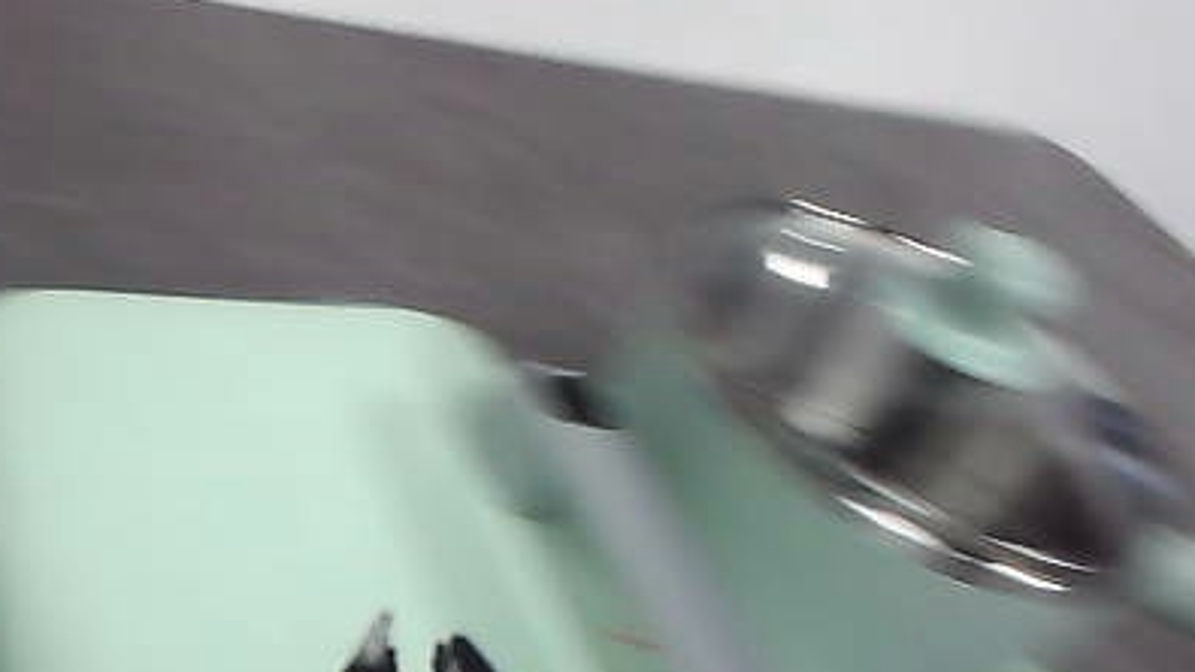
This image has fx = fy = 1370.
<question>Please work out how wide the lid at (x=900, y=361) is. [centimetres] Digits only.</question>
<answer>14.4</answer>
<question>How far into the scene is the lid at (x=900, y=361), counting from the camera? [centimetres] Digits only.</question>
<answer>37.9</answer>
